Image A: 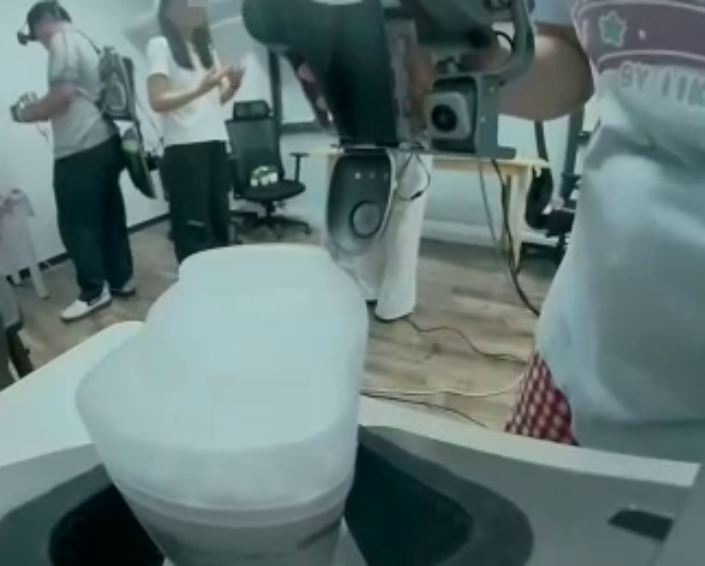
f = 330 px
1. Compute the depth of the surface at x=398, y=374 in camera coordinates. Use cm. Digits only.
135
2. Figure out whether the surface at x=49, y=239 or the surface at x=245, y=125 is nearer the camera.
surface at x=49, y=239
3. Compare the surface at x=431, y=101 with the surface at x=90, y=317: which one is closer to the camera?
surface at x=431, y=101
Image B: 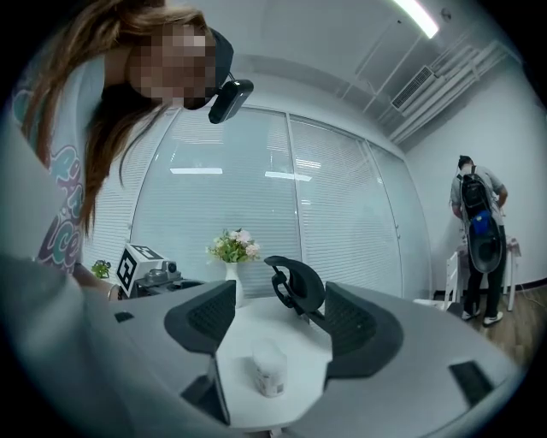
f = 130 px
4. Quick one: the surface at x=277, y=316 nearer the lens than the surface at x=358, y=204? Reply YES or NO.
YES
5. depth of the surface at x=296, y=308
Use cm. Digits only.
38
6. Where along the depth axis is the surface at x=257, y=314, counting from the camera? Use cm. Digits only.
44
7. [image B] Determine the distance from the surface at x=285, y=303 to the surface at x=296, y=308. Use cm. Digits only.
4
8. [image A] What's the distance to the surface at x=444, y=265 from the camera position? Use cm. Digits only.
235
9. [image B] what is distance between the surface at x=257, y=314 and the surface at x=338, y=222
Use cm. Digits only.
76
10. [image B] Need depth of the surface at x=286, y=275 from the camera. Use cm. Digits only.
69
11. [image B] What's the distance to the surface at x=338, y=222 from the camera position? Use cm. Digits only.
88
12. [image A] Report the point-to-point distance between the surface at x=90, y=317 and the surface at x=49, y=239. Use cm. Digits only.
111
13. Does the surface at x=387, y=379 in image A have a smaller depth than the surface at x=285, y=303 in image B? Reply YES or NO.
NO
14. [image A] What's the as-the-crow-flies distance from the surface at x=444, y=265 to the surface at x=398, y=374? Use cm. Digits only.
120
